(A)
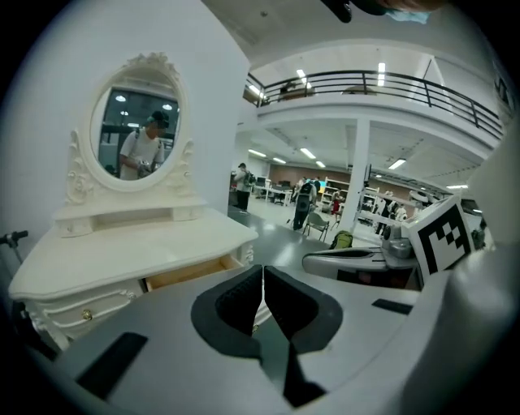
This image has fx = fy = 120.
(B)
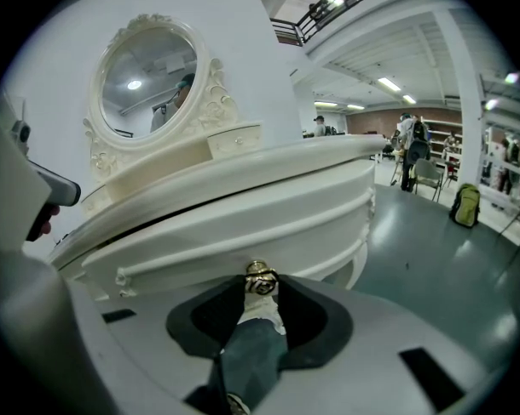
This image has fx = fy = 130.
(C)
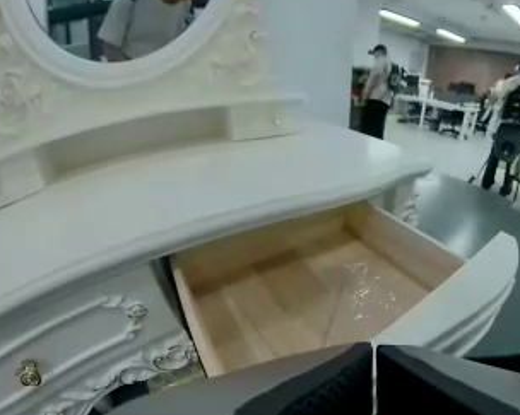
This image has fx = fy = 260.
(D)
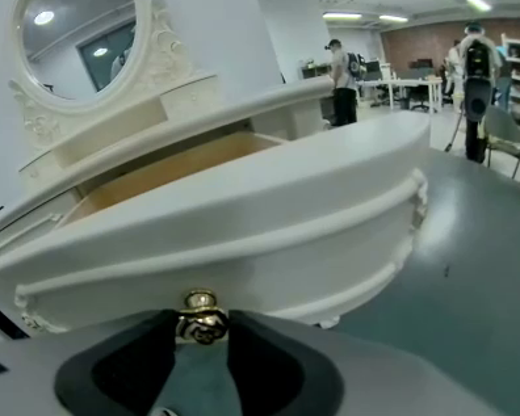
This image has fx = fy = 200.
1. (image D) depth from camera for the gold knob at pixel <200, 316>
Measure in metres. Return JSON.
{"answer_m": 0.09}
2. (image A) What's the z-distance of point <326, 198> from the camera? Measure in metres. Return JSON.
{"answer_m": 4.55}
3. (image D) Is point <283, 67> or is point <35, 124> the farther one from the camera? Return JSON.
{"answer": "point <283, 67>"}
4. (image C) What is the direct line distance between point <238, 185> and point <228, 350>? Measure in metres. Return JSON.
{"answer_m": 0.21}
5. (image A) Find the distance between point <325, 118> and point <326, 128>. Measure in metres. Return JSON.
{"answer_m": 0.74}
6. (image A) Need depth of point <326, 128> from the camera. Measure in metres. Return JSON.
{"answer_m": 2.43}
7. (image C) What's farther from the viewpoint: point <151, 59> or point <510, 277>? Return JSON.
{"answer": "point <151, 59>"}
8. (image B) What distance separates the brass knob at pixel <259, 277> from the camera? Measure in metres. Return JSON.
{"answer_m": 0.09}
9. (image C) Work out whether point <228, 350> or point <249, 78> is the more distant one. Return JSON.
{"answer": "point <249, 78>"}
